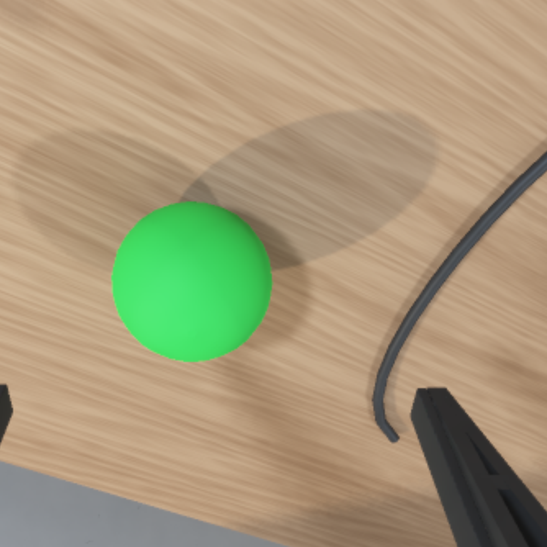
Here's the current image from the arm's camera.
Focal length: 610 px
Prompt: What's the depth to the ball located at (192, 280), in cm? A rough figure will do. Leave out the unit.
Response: 19

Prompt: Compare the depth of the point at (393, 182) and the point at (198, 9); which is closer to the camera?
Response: point at (198, 9)

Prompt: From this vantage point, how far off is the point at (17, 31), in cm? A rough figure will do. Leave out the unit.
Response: 19

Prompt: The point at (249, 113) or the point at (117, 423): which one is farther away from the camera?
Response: point at (117, 423)

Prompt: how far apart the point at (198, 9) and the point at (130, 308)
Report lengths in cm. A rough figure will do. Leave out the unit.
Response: 10

